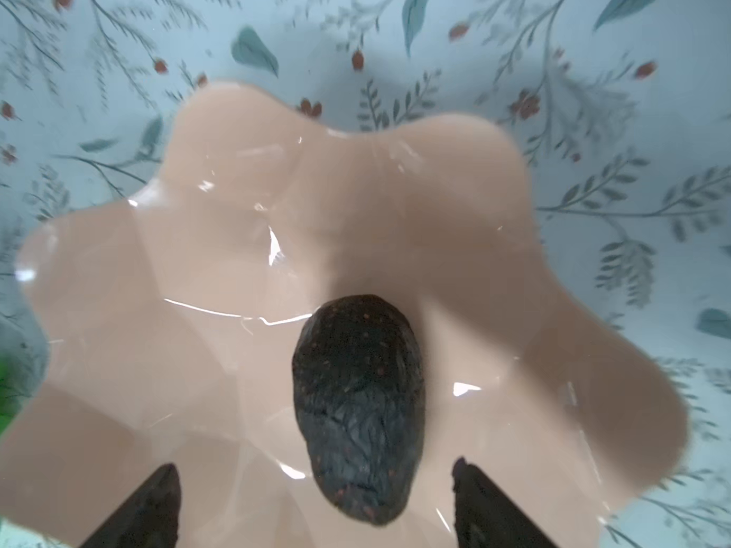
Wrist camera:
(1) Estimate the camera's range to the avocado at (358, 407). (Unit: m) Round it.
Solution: 0.13 metres.
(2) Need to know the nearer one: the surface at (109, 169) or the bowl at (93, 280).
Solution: Should be the bowl at (93, 280).
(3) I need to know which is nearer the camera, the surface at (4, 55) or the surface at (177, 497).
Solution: The surface at (177, 497) is nearer the lens.
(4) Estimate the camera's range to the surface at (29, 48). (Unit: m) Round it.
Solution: It's 0.20 metres away.
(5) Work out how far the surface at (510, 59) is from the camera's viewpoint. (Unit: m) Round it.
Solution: That's 0.18 metres.
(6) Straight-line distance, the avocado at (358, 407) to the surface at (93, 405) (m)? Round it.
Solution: It's about 0.12 metres.
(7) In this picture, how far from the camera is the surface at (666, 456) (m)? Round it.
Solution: I'd estimate 0.12 metres.
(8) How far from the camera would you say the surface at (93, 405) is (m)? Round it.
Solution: I'd estimate 0.14 metres.
